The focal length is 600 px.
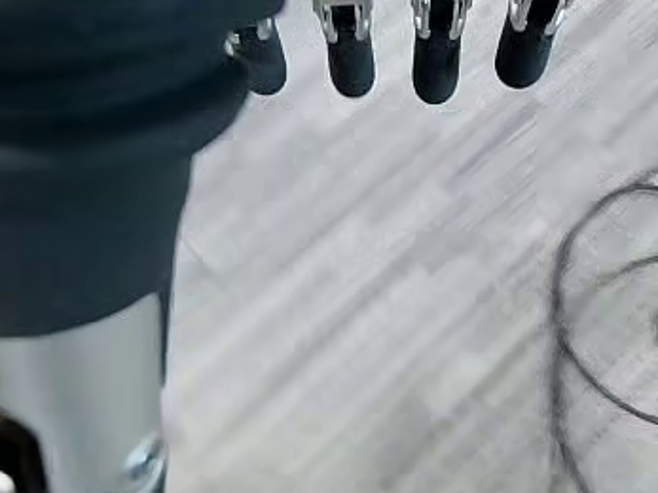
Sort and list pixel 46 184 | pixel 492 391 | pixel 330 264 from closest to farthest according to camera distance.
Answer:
pixel 46 184, pixel 492 391, pixel 330 264

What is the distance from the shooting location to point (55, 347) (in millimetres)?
67

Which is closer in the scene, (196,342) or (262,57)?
(262,57)

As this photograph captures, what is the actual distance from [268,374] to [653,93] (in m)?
0.556

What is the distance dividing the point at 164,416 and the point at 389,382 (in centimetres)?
26.3

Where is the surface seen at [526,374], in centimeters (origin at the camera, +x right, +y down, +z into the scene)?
(20.4, 13.2, 60.3)

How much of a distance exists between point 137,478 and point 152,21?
58mm

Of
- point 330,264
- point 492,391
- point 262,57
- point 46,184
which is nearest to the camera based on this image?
point 46,184

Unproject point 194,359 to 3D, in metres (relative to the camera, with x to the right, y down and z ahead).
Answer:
(-0.154, 0.131, 0.720)

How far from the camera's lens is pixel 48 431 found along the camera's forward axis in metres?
0.070

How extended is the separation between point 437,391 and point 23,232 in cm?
60.0

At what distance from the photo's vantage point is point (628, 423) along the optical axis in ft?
1.839

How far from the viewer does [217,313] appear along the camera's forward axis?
0.733m

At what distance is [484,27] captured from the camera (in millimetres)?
769

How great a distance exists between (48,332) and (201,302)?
27.24 inches

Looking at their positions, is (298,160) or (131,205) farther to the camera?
(298,160)

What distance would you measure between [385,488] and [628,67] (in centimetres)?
56.2

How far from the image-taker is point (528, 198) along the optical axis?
2.195 feet

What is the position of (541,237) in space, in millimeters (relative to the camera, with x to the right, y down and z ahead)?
(238, -10, 649)

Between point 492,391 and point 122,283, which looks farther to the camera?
point 492,391

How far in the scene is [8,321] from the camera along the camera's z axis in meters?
0.064

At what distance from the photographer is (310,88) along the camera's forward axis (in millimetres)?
811

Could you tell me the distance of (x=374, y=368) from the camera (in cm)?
64.9
